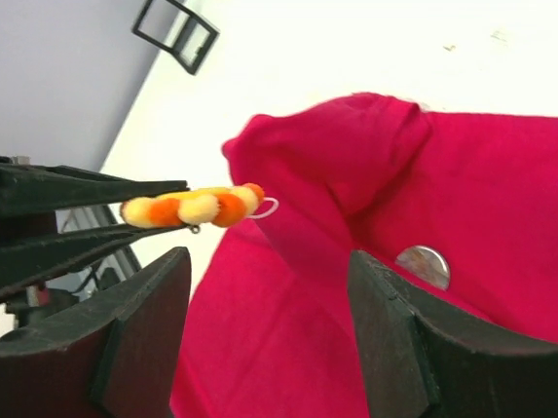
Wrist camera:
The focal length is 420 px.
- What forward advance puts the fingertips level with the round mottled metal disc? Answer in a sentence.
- The forward offset of the round mottled metal disc from the gripper's fingertips along the gripper's pointing direction is 9.7 centimeters.
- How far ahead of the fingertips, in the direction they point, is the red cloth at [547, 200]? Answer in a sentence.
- The forward distance from the fingertips along the gripper's axis to the red cloth is 10.1 centimeters.
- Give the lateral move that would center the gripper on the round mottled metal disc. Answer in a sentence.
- Measured sideways from the fingers, the position of the round mottled metal disc is 11.6 centimeters to the right.
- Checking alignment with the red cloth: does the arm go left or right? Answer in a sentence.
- The red cloth lies to the gripper's right.
